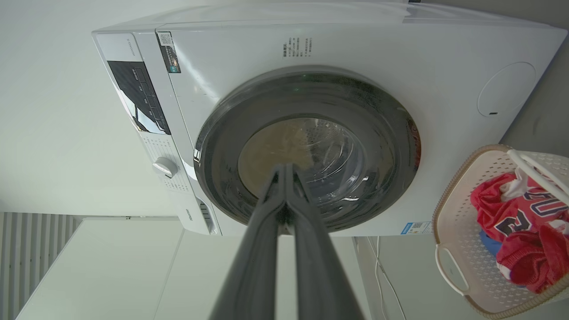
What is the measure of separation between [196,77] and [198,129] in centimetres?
10.8

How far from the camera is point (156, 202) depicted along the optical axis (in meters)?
1.45

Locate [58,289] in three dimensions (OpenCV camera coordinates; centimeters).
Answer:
(-129.5, 77.1, 117.4)

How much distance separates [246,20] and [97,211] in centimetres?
184.3

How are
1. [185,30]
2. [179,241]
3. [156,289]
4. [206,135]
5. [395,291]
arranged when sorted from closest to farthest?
[185,30] → [206,135] → [395,291] → [156,289] → [179,241]

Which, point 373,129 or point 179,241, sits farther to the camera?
point 179,241

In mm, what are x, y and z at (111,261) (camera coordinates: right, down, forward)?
(-1068, 659, 1324)

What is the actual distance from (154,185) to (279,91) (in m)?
1.28

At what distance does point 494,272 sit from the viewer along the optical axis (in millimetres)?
457

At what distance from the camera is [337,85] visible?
1.144 ft

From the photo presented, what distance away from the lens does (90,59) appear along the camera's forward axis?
0.85 metres

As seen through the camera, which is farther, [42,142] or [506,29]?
[42,142]

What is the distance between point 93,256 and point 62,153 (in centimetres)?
67.8

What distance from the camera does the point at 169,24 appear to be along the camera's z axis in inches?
14.04

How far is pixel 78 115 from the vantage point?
101.6 centimetres

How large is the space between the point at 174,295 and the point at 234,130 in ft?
4.16

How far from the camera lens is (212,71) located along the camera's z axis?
0.38m

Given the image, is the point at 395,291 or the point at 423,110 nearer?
the point at 423,110

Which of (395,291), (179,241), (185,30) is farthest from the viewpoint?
(179,241)

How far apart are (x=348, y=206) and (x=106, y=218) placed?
70.50 inches

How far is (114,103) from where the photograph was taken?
0.97 metres

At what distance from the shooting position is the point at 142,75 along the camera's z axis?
0.39 metres

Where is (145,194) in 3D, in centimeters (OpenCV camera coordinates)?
(-88.8, 24.8, 139.7)
